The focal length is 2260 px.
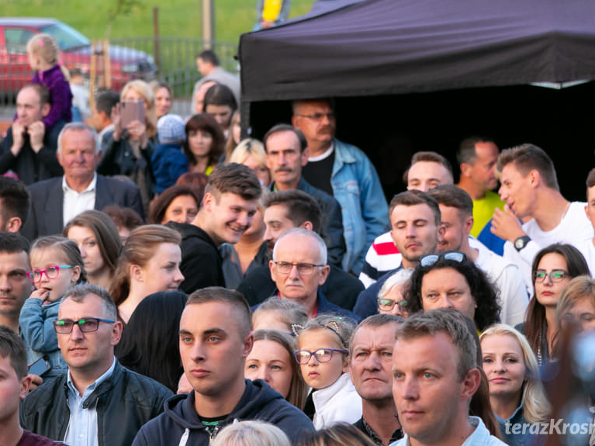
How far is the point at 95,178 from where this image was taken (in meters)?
16.9

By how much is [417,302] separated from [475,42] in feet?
16.0

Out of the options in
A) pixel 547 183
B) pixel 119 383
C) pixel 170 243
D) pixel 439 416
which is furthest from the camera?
pixel 547 183

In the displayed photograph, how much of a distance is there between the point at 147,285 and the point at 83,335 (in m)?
2.07

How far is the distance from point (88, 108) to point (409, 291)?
20.9m

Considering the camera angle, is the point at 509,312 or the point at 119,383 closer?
the point at 119,383

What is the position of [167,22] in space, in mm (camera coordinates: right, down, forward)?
(-3838, -5930, 66887)

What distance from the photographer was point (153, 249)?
12.3m

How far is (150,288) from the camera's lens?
12198 millimetres

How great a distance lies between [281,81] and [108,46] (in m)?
22.4

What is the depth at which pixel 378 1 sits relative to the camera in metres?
18.1

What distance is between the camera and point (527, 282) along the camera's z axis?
46.4 ft

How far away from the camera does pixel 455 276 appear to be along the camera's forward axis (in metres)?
11.3

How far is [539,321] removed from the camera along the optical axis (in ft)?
39.7

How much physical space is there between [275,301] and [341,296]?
1835 mm

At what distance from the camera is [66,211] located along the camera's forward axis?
16.6 m

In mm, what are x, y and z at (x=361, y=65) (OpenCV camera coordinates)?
(464, -1148, 16452)

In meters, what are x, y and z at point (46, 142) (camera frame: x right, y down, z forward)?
(-2.16, -0.69, 19.44)

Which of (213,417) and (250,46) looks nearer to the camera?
(213,417)

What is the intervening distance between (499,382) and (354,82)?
6326 millimetres

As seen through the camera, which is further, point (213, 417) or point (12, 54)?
point (12, 54)

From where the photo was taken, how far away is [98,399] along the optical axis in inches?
395

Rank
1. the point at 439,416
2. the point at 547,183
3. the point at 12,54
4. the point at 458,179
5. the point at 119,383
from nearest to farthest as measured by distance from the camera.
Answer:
1. the point at 439,416
2. the point at 119,383
3. the point at 547,183
4. the point at 458,179
5. the point at 12,54
